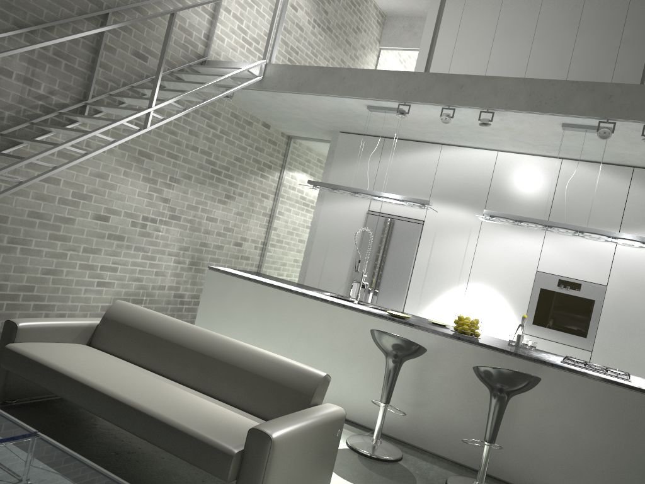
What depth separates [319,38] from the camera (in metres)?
8.78

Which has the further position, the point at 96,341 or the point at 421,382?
the point at 421,382

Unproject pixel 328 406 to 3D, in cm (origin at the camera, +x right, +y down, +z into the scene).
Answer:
(3, 95, 321)

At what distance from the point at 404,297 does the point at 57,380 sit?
434 cm

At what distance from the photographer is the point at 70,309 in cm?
575

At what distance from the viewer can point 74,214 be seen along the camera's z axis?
18.3 ft

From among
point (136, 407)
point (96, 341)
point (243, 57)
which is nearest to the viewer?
point (136, 407)

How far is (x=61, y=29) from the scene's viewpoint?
5062 millimetres

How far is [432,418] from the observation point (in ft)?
15.0

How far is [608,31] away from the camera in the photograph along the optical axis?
26.4ft

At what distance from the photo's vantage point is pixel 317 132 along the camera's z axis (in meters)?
7.89

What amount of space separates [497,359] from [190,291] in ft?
14.0

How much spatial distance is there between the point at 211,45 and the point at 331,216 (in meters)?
2.57

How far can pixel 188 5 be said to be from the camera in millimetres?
5102

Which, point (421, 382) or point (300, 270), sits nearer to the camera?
point (421, 382)

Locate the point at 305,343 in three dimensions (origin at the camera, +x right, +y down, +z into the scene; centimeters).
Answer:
(-15, 94, 517)

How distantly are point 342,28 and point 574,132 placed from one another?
527cm

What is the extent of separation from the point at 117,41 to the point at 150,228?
80.9 inches

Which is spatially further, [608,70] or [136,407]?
[608,70]

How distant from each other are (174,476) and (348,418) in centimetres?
209

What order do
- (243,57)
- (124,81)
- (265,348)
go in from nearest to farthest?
1. (265,348)
2. (124,81)
3. (243,57)

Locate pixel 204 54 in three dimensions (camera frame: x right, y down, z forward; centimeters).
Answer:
(-141, -224, 668)

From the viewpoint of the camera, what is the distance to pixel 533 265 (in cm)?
614
